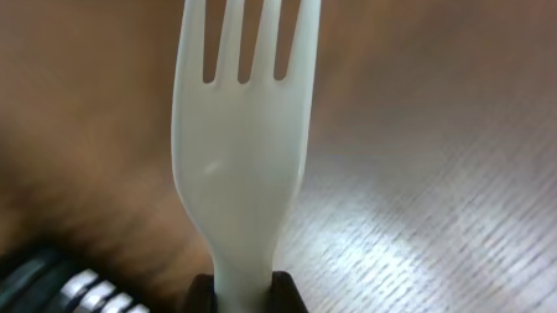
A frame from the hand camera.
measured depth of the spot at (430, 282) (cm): 23.5
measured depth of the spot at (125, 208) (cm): 22.3
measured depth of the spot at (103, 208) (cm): 22.3
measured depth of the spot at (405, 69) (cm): 20.0
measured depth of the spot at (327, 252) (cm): 23.0
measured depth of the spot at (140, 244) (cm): 23.0
